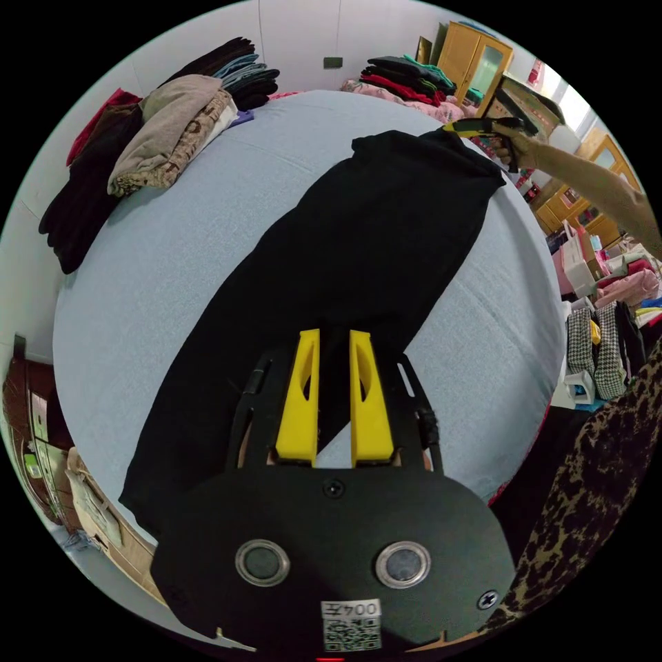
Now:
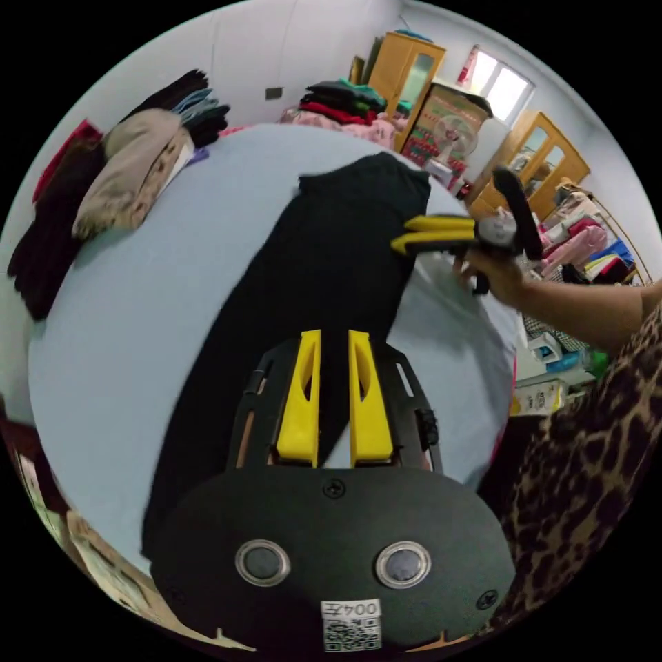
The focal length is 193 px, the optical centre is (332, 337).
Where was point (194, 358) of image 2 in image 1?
[194, 330]
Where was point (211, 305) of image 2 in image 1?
[220, 276]
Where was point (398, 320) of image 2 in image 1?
[427, 327]
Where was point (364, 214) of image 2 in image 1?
[412, 192]
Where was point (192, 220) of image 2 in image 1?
[220, 183]
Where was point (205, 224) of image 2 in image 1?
[232, 188]
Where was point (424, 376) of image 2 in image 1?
[439, 402]
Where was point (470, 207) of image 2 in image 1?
[536, 212]
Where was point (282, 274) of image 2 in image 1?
[299, 250]
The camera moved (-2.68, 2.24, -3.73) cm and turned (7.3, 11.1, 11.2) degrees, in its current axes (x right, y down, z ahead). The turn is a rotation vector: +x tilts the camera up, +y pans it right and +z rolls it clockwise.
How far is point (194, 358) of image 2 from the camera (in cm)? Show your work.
In image 1: (194, 330)
Lens distortion: too large to triangulate
Depth by eye ≈ 18.7 cm
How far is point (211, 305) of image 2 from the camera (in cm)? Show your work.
In image 1: (220, 276)
Lens distortion: too large to triangulate
Depth by eye ≈ 21.2 cm
